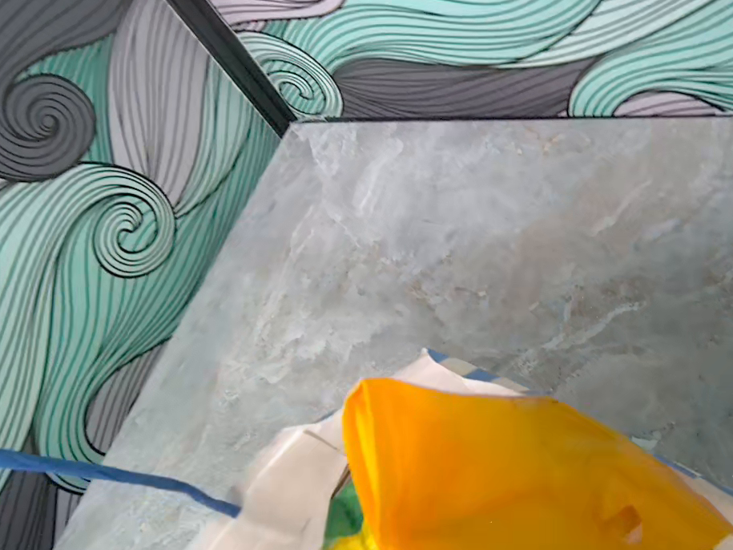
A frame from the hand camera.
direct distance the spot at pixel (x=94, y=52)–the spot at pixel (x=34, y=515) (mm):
500
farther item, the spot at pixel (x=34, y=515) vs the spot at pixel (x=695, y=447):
spot at pixel (x=34, y=515)
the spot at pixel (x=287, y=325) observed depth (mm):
630
